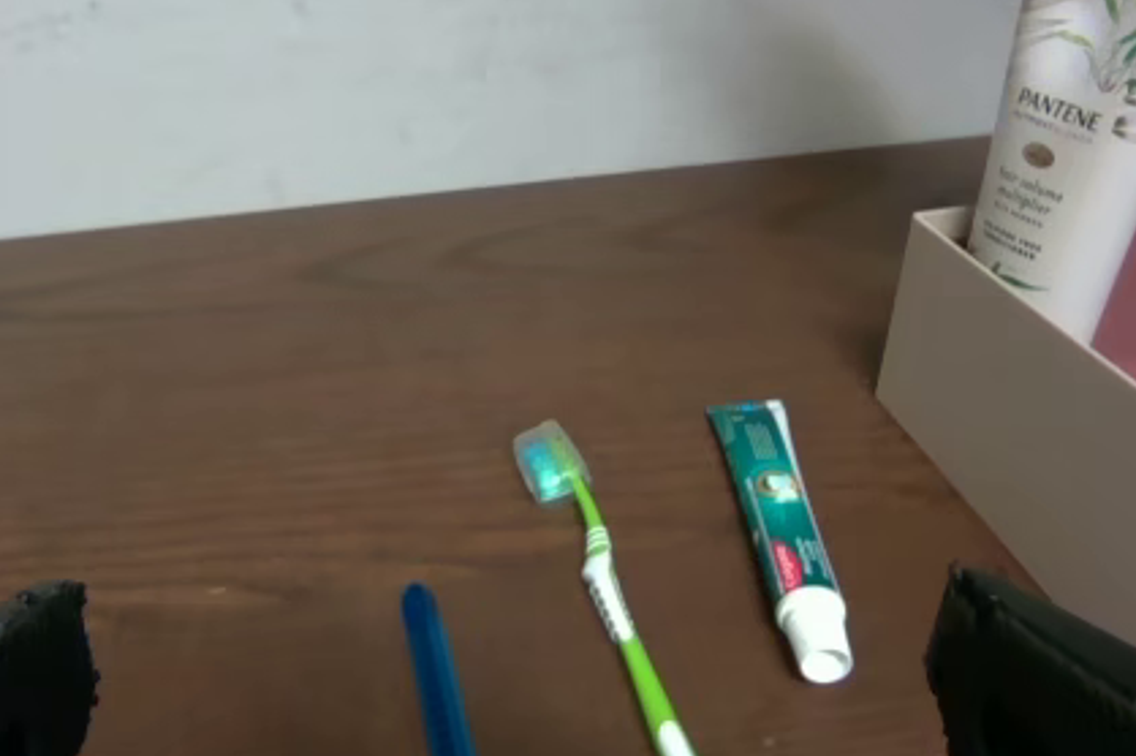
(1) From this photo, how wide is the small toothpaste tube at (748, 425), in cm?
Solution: 2.3 centimeters
